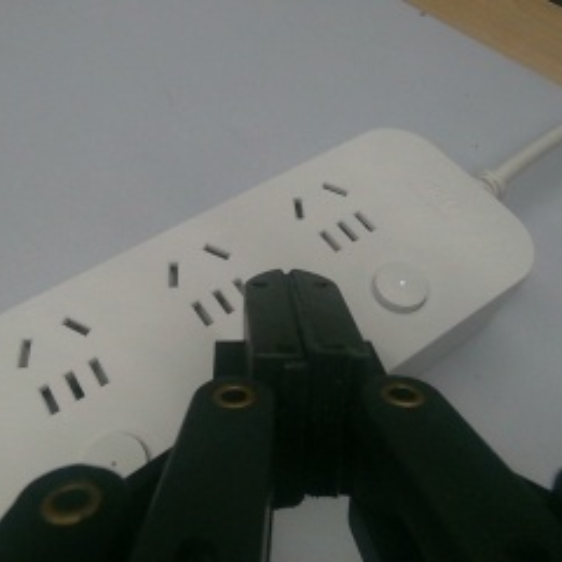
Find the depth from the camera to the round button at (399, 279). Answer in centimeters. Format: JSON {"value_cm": 14}
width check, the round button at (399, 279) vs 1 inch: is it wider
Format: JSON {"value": false}
